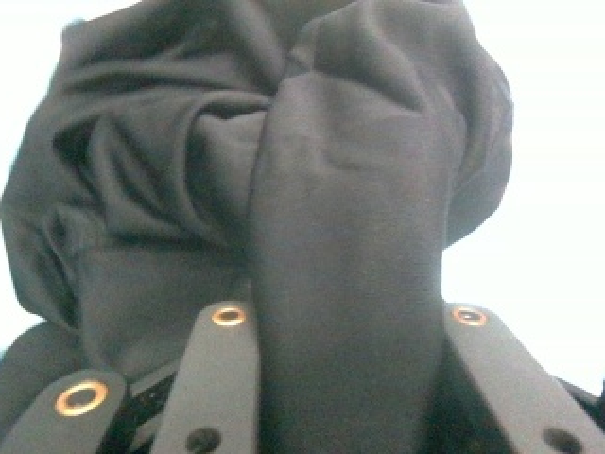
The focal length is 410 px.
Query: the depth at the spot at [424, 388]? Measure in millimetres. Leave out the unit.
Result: 68
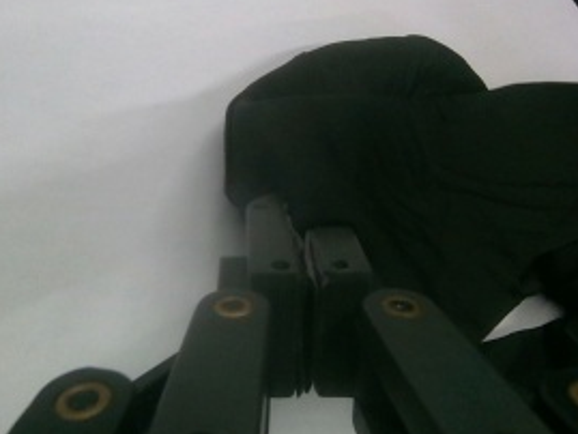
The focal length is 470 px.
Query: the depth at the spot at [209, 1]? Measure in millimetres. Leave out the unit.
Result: 206
